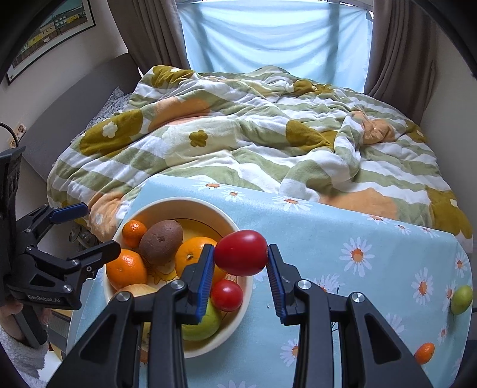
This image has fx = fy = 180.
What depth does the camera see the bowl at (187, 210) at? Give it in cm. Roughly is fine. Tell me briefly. The depth of the bowl at (187, 210) is 24 centimeters.
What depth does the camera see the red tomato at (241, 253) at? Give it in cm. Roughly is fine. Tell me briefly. The depth of the red tomato at (241, 253) is 11 centimeters.
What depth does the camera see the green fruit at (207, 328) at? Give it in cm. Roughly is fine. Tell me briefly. The depth of the green fruit at (207, 328) is 14 centimeters.
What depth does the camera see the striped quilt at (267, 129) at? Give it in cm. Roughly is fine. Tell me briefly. The depth of the striped quilt at (267, 129) is 57 centimeters.
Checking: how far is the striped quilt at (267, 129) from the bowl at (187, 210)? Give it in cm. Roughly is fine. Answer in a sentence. Measured in 3D, the distance from the striped quilt at (267, 129) to the bowl at (187, 210) is 45 centimeters.
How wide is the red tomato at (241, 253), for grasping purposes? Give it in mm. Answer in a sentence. To fit around the red tomato at (241, 253), the fingers should spread 33 millimeters.
